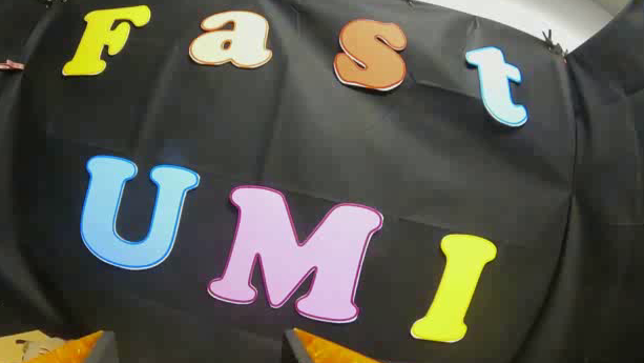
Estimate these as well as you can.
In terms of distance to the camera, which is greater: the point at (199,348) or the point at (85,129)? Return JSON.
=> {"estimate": "point at (85,129)"}
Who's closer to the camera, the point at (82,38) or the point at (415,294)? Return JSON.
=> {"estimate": "point at (415,294)"}
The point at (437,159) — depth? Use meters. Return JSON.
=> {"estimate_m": 0.858}
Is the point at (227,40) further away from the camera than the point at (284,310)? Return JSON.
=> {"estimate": true}
